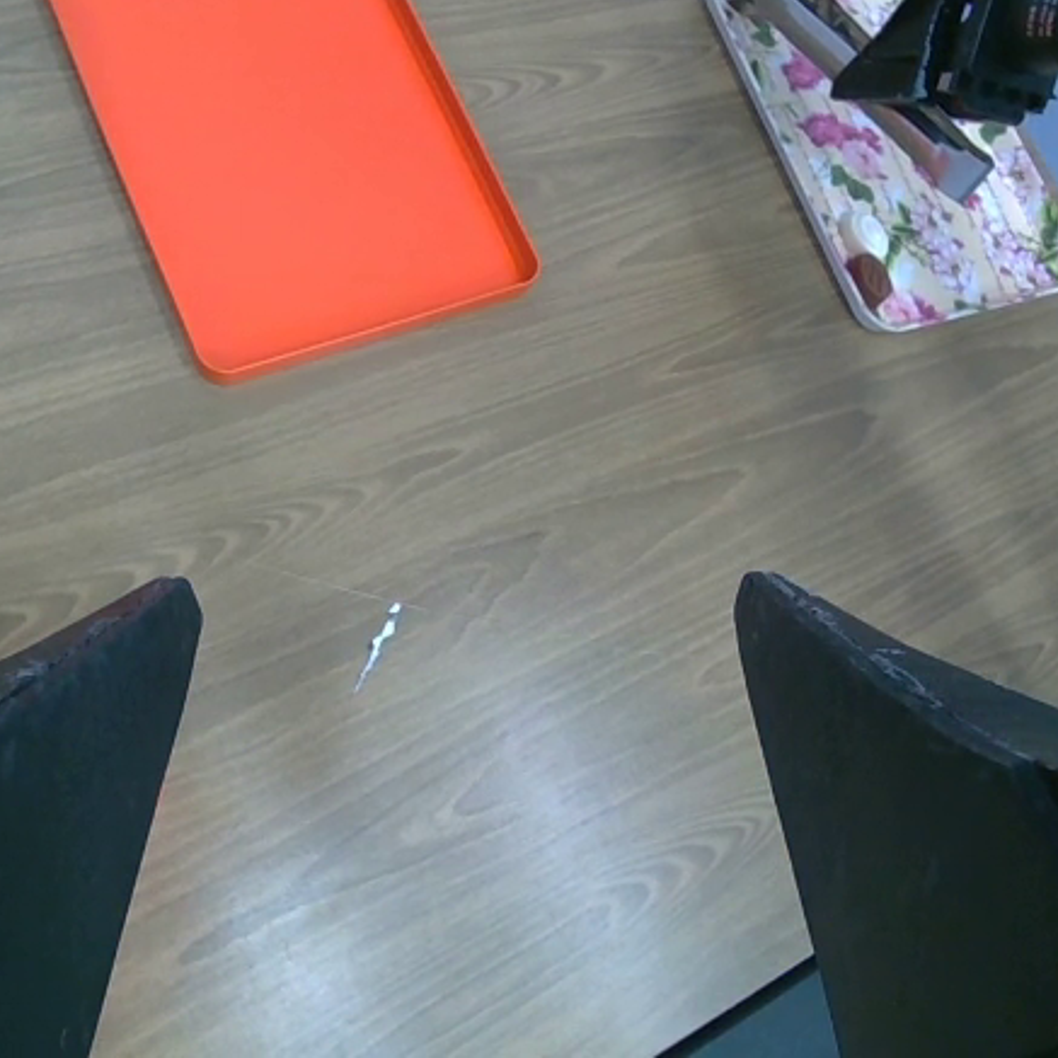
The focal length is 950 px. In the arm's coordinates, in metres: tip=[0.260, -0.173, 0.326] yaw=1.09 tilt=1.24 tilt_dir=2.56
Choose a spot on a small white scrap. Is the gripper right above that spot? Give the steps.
Small white scrap: pixel (376, 647)
Going straight down, the gripper lands at: (284, 750)
Gap right in the picture ≈ 0.042 m
Gap up in the picture ≈ 0.049 m
Picture right, in the arm's axes = (cos(yaw), sin(yaw)) = (cos(1.09), sin(1.09)) = (0.462, 0.887)
Picture up, in the arm's axes = (-sin(yaw), cos(yaw)) = (-0.887, 0.462)
Move = gap right × picture right + gap up × picture up = 0.042 × (0.462, 0.887) + 0.049 × (-0.887, 0.462) = (-0.024, 0.060) m
New position = tip + move = (0.260, -0.173) + (-0.024, 0.060) = (0.236, -0.113) m
Distance to move = √((-0.024)² + 0.060²) = 0.065 m
Lined up (within 0.02 m)? 0.065 ≥ 0.02, so no
